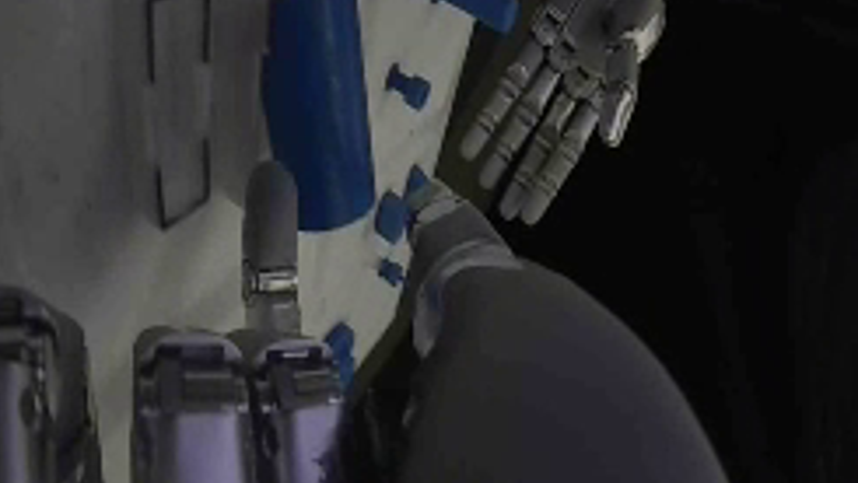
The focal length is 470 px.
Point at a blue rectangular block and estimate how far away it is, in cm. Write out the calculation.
Position in the image: (323, 89)
Edge pixels: (263, 103), (364, 95)
Size in pixels = √((364 - 263)² + (103 - 95)²) = 101 px
True size ≈ 2.9 cm
Depth = focal length × true size / size in pixels = 470 × 2.9 / 101 = 13.5 cm
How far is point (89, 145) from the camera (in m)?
0.103
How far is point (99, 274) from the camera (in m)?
0.123
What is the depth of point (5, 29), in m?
0.072
